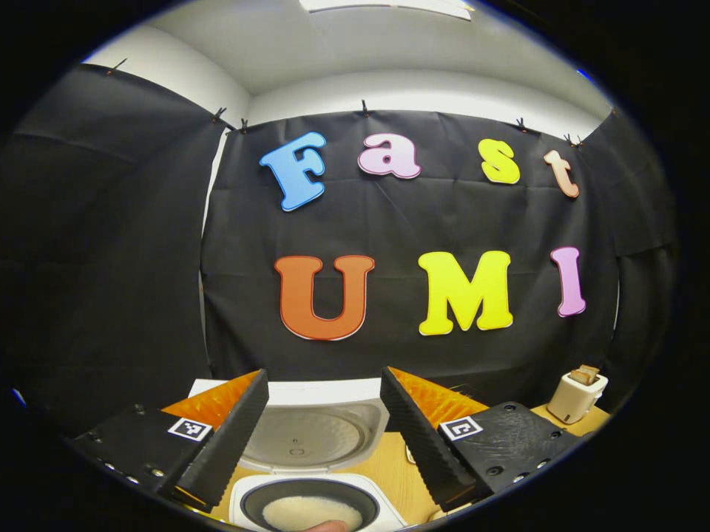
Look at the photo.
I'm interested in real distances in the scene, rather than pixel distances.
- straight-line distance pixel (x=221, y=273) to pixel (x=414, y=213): 73.4 centimeters
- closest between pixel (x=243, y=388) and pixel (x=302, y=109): Pixel (x=243, y=388)
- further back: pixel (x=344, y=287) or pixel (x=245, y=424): Pixel (x=344, y=287)
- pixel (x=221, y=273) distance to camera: 75.2 centimeters
